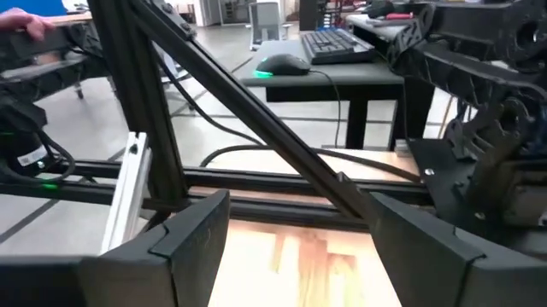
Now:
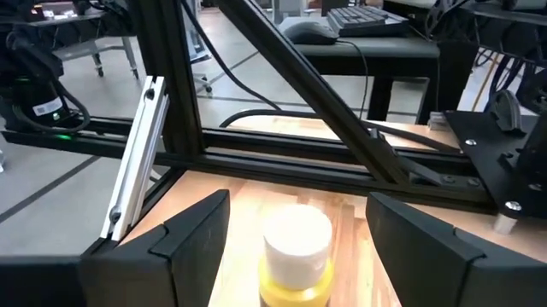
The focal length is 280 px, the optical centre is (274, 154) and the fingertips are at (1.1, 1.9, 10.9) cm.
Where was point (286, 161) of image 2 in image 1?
[265, 201]
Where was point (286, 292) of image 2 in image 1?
out of view
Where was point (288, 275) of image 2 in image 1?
out of view
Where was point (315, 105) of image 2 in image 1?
[280, 150]
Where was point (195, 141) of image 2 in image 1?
[178, 184]
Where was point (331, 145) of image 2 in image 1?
[304, 181]
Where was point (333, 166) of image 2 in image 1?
[306, 204]
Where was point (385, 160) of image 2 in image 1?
[350, 198]
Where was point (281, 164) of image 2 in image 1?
[261, 204]
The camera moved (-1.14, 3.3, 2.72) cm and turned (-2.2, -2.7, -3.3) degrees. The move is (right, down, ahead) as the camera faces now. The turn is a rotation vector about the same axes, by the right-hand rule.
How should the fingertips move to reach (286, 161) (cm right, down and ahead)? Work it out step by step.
Same point in image 1: (265, 201)
Lens distortion: small
Corrected for the turn = (265, 201) rotated by (2.2, 2.7, 3.3) degrees = (276, 190)
Parallax in y = 190 - 161 = 29 px
Pixels from centre = 190 - 154 = 36 px
Depth = (focal length · move down - pixels from centre · move ahead) / parallax = (280 · 3.3 - 36 · 2.72) / 29 = (924 - 97.92) / 29 = 826.08 / 29 = 28.5 cm
Right of the camera = (x - centre x) · depth / focal length = (286 - 274) · 28.5 / 280 = 1.2 cm
Down from the camera = (y - centre y) · depth / focal length = (161 - 154) · 28.5 / 280 = 0.7 cm
From the fingertips = (right, down, depth) - fingertips = (1.2, 0.7, 28.5) - (1.1, 1.9, 10.9) = (0.1, -1.2, 17.6) cm
Between the fingers? no
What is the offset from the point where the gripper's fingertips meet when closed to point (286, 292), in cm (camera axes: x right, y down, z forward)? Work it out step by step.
Same point in image 1: out of view, so can't triangulate
Depth by eye ≈ 10.9 cm
Right of the camera = (x - centre x) · depth / focal length = (286 - 274) · 10.9 / 280 = 0.5 cm
Down from the camera = (y - centre y) · depth / focal length = (292 - 154) · 10.9 / 280 = 5.4 cm
From the fingertips = (right, down, depth) - fingertips = (0.5, 5.4, 10.9) - (1.1, 1.9, 10.9) = (-0.6, 3.5, 0.0) cm
Between the fingers? no
